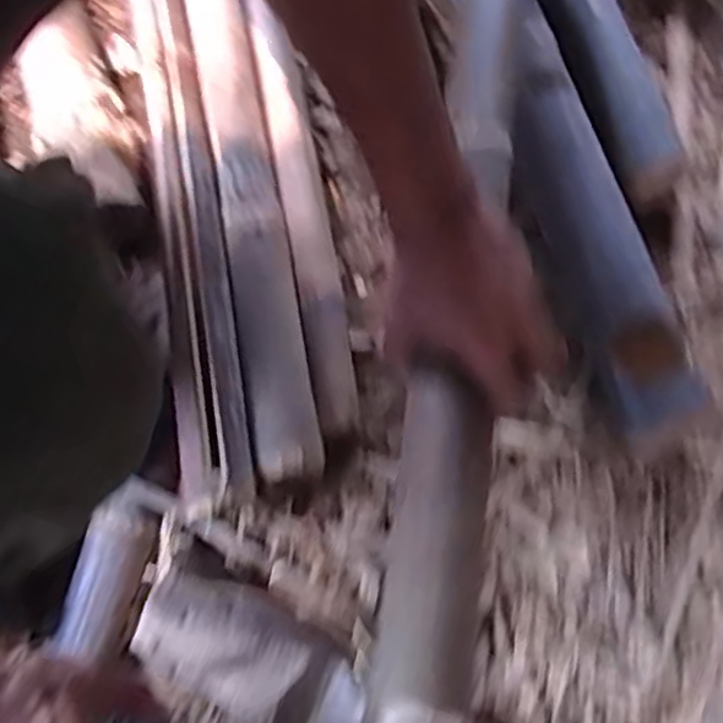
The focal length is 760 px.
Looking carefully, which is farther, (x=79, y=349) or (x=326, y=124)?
(x=326, y=124)

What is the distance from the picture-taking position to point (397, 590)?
41.8 cm

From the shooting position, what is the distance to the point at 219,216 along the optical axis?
629mm

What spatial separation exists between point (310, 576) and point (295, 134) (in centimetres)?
37.2

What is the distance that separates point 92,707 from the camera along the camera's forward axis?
0.463m

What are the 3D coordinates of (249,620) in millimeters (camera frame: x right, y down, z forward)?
(-78, 177, 555)

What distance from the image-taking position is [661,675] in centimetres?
57.2

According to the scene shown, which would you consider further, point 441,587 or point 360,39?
point 441,587

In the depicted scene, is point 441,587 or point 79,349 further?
point 441,587

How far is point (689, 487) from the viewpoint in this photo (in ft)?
1.996

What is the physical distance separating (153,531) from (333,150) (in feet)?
1.204

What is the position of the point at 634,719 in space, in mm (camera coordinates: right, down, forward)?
(197, 254, 573)

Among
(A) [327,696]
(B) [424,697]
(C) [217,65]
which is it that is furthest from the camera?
(C) [217,65]

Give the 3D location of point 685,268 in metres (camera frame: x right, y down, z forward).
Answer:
(0.286, -0.083, 0.657)

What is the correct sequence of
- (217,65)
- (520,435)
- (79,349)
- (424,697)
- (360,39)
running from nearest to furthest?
(79,349)
(360,39)
(424,697)
(520,435)
(217,65)

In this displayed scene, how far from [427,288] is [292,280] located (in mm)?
225

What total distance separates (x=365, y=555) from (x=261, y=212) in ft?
0.938

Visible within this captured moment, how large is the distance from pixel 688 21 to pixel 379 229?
1.245 feet

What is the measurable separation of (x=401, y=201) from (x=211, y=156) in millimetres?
310

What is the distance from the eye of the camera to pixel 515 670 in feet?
1.911

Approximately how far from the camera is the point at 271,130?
2.169 feet

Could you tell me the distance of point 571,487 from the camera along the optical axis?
1.993 feet

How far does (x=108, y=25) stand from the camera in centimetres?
72.8
